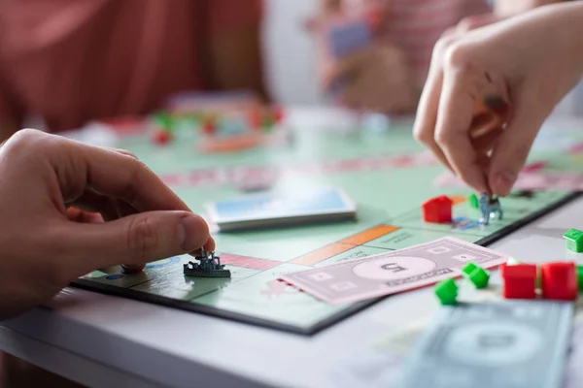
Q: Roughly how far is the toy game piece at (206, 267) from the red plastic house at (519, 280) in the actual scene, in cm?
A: The distance is about 14.4 centimeters.
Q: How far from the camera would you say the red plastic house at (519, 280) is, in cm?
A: It's about 40.8 centimeters away.
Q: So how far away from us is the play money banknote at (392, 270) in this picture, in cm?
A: 44.9 centimeters.
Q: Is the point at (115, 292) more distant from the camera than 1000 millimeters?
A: No
